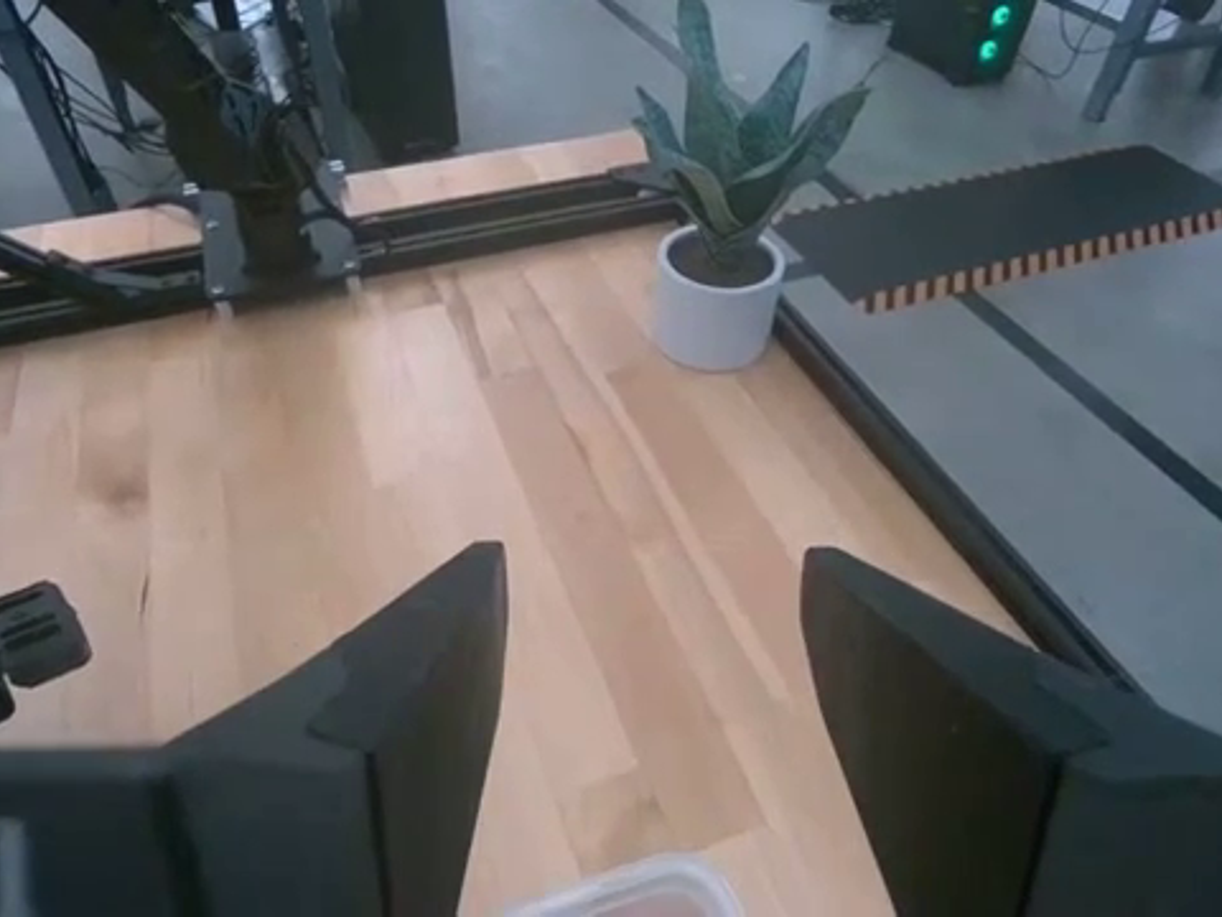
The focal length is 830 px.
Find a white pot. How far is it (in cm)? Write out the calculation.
Location: (714, 319)
Edge pixels: (656, 291), (771, 311)
Size in the image = sqrt((771 - 656)**2 + (311 - 291)**2) = 117 px
Actual size ~ 8.8 cm
Depth = focal length * actual size / size in the image = 830 * 8.8 / 117 = 62.4 cm
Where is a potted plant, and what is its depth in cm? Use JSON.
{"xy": [742, 156], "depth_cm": 54.6}
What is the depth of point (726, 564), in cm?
51.4
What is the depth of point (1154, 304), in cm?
224.5
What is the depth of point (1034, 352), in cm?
208.7
